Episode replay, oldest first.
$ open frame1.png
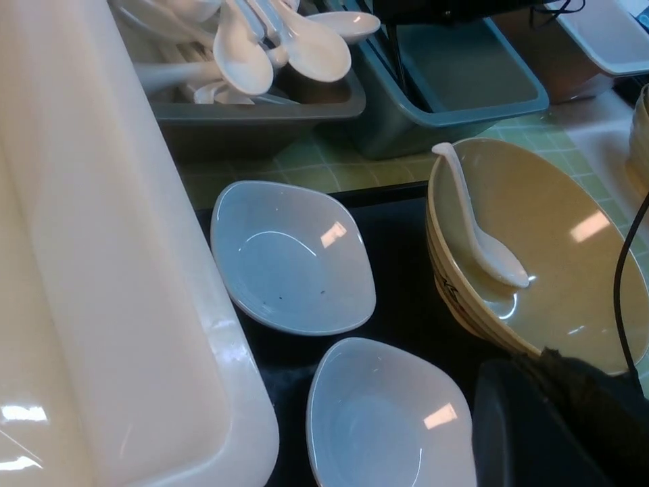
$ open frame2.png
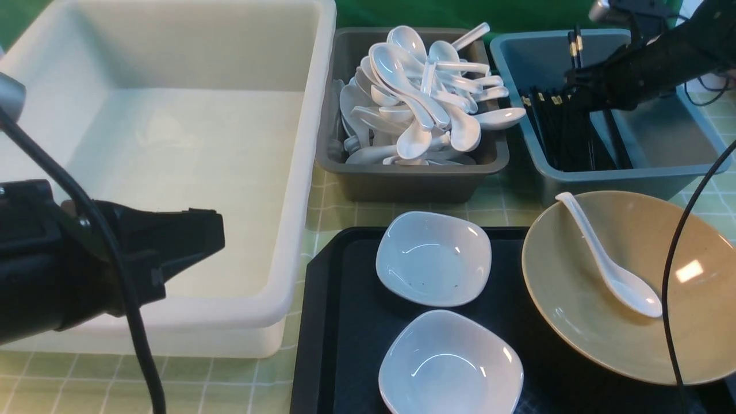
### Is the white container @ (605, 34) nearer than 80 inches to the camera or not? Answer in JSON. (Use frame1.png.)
{"estimate": true}

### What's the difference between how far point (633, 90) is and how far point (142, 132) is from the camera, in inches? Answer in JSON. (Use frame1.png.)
{"estimate_in": 26.8}

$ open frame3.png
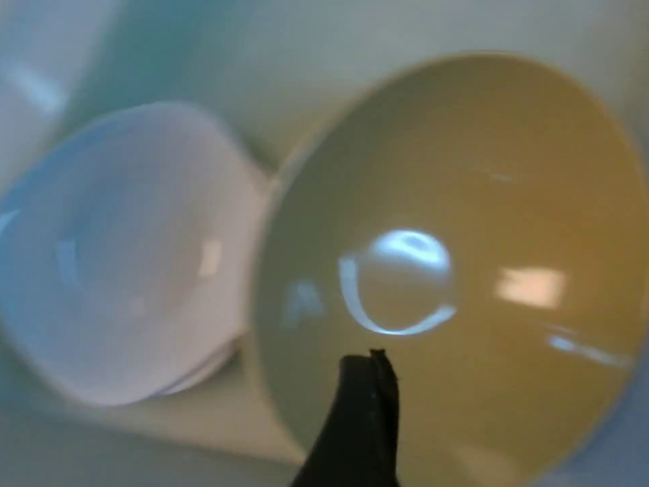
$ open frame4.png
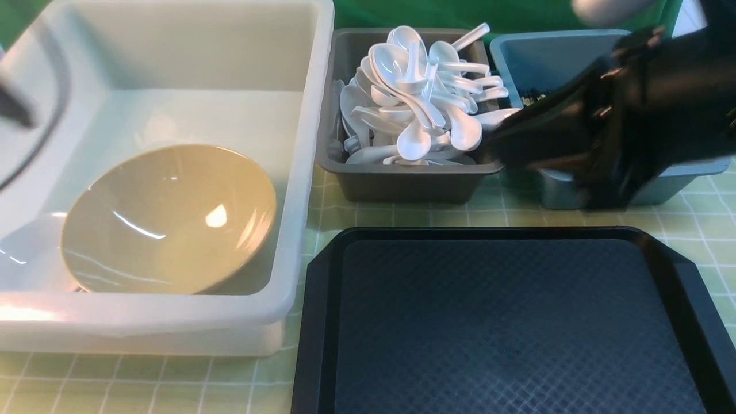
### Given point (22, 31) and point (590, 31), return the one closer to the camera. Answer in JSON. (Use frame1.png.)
{"estimate": "point (22, 31)"}

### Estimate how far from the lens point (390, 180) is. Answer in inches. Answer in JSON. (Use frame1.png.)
{"estimate_in": 23.1}

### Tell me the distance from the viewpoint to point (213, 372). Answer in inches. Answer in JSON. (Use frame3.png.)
{"estimate_in": 13.6}

